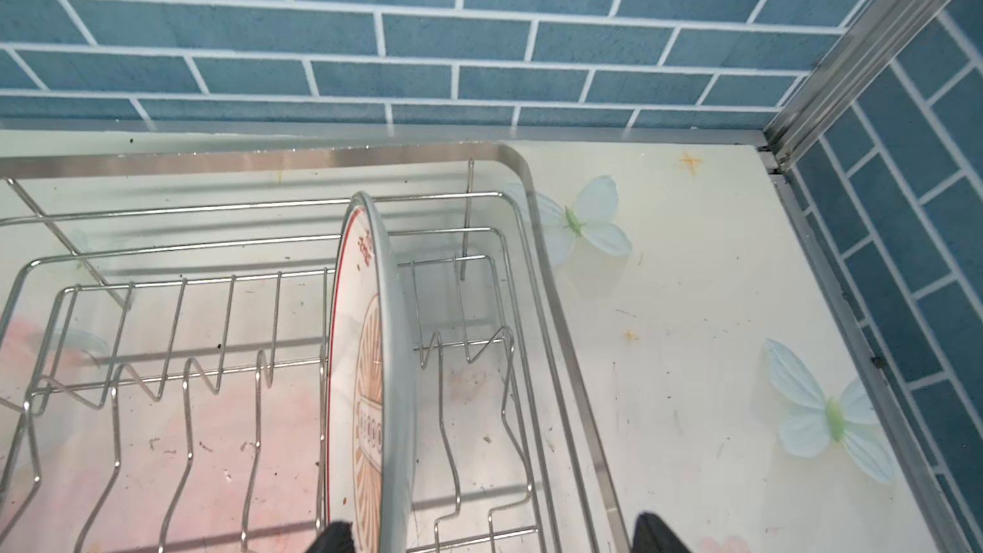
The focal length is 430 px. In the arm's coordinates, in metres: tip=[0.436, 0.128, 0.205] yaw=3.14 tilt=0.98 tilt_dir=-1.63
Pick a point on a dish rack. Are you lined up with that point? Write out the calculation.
Dish rack: pixel (124, 510)
Spot straight below the gripper: (458, 548)
Gap right in the picture ≈ -0.194 m
Gap up in the picture ≈ 0.020 m
Picture right, in the arm's axes = (cos(yaw), sin(yaw)) = (cos(3.14), sin(3.14)) = (-1.000, 0.002)
Picture up, in the arm's axes = (-sin(yaw), cos(yaw)) = (-0.002, -1.000)
Move = gap right × picture right + gap up × picture up = -0.194 × (-1.000, 0.002) + 0.020 × (-0.002, -1.000) = (0.194, -0.020) m
New position = tip + move = (0.436, 0.128) + (0.194, -0.020) = (0.630, 0.108) m
Distance to move = √(0.194² + (-0.020)²) = 0.195 m
Lined up (within 0.02 m)? 0.195 ≥ 0.02, so no
